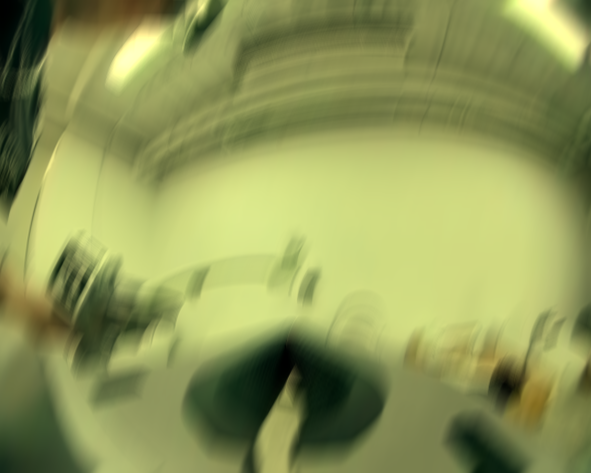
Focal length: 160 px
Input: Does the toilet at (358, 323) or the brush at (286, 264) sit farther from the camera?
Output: The toilet
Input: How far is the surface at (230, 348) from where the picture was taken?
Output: 0.2 ft
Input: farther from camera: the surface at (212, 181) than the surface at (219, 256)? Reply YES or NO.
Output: YES
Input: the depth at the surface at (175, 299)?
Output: 5.1 ft
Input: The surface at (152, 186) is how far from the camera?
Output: 6.3 ft
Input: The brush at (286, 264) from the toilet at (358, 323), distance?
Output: 2.5 ft
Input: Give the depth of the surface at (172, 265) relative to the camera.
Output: 5.4 ft
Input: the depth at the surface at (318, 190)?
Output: 4.3 ft
